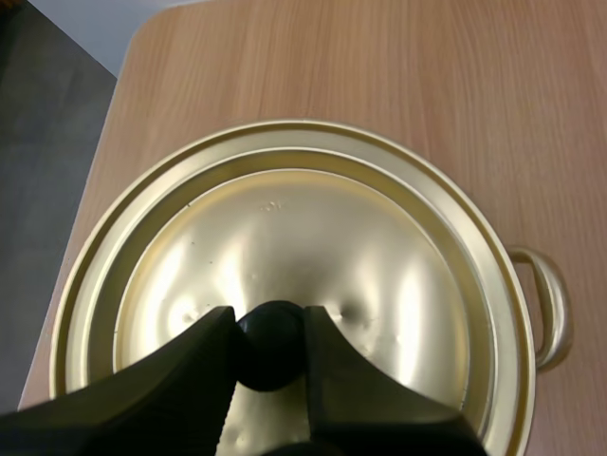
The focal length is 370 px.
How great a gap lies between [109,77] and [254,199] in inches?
69.44

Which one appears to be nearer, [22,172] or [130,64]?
[130,64]

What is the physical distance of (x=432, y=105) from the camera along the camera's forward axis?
0.277 m

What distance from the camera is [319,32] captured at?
0.331m

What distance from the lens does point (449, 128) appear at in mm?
267

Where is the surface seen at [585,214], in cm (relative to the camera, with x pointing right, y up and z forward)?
(17.0, 0.8, 22.5)

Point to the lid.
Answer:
(312,237)

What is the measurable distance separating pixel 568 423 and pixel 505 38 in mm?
263

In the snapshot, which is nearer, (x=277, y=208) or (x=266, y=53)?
(x=277, y=208)

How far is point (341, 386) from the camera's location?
66mm

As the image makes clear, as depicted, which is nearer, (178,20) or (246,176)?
(246,176)

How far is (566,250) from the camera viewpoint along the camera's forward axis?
221mm

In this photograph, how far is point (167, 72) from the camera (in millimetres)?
368

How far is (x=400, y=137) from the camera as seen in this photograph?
0.275m

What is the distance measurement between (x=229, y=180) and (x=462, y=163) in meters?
0.172

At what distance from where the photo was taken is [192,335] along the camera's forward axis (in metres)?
0.097

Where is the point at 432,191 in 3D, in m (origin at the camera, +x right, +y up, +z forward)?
(0.047, 0.014, 0.141)

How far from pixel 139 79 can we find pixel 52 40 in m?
1.912
